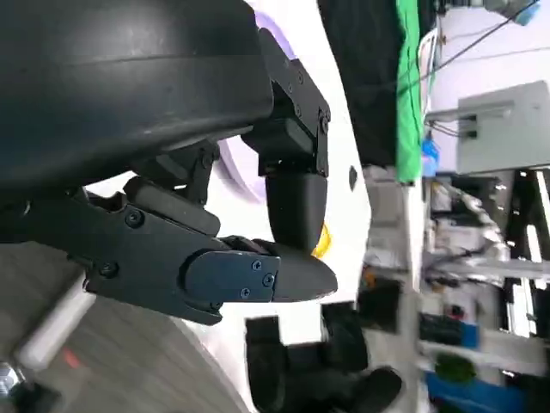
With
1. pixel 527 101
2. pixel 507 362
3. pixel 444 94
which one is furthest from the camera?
pixel 507 362

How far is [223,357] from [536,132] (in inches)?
59.15

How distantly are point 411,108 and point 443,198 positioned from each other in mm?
1814

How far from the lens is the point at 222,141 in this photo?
0.282 metres

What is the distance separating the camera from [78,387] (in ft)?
2.976

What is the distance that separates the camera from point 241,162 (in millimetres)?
341

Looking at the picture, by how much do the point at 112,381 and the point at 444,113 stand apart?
1.593 metres

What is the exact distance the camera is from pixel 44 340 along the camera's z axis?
817mm

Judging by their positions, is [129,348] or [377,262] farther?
[377,262]

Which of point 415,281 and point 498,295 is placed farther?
point 498,295

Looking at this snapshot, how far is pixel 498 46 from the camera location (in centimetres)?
184.5

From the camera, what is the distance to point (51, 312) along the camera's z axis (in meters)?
0.848

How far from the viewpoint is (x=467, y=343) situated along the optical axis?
134.68 inches

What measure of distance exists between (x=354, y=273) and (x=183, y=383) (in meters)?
0.909

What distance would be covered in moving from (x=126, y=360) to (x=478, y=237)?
7.547 feet

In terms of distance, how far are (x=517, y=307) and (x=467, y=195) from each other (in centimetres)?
180.2

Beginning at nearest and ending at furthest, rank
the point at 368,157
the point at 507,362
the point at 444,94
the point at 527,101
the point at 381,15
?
the point at 381,15, the point at 368,157, the point at 527,101, the point at 444,94, the point at 507,362

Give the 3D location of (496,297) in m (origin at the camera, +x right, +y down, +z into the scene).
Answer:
(2.219, 0.920, 3.431)

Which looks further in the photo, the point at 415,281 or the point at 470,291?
the point at 470,291

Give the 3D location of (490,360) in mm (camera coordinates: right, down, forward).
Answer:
(2087, 1514, 3313)

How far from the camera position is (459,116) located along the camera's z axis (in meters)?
1.446

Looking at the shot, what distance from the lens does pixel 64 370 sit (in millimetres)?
873

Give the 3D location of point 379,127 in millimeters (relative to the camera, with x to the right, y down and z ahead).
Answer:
(282, -227, 955)
